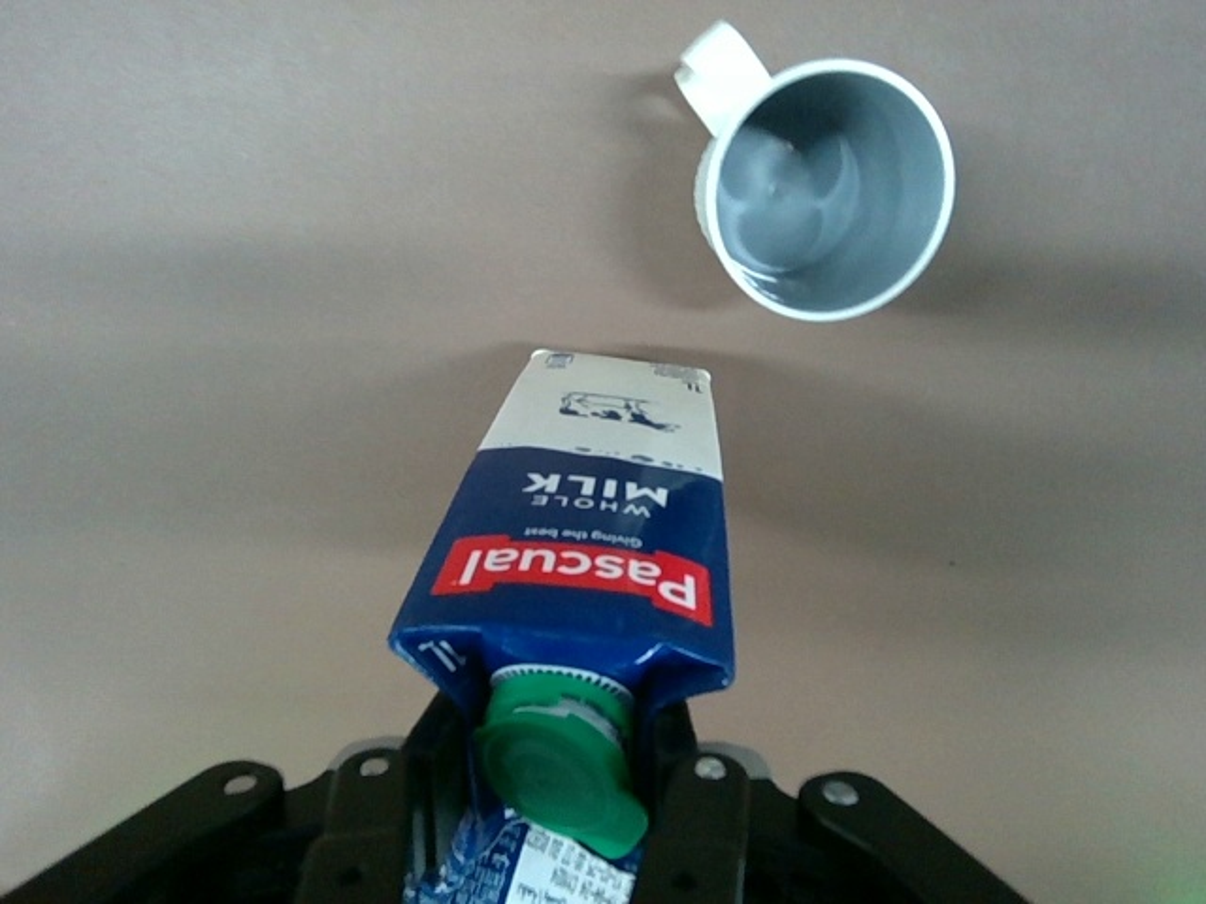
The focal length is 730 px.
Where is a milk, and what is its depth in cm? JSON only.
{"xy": [583, 547], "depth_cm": 16.1}
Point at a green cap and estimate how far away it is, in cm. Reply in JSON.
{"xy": [560, 756], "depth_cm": 12.9}
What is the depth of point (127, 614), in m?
0.43
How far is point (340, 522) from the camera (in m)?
0.40
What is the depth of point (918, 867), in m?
0.09
